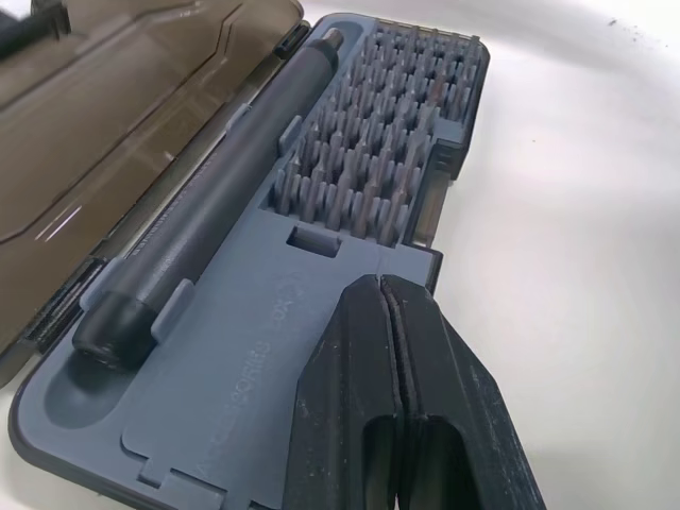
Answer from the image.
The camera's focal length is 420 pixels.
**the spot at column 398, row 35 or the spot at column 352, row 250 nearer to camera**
The spot at column 352, row 250

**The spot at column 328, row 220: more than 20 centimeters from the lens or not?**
No

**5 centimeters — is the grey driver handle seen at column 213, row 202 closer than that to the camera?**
No

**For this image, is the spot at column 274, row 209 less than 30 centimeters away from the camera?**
Yes

